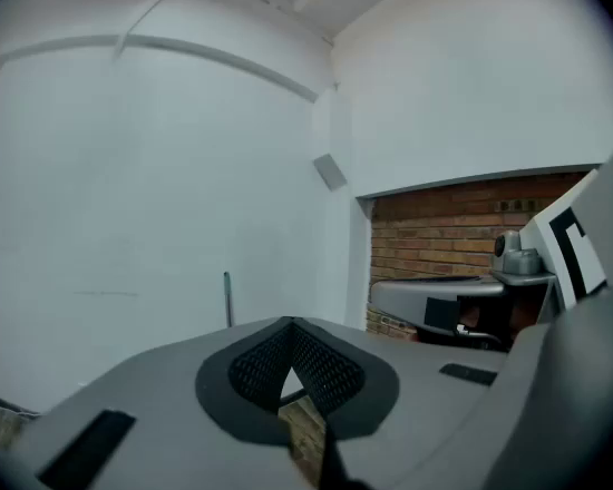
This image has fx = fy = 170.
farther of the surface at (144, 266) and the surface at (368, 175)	the surface at (368, 175)
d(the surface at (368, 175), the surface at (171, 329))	1207 millimetres
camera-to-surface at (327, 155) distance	835 millimetres
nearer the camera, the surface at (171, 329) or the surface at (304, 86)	the surface at (171, 329)
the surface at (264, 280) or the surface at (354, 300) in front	the surface at (264, 280)
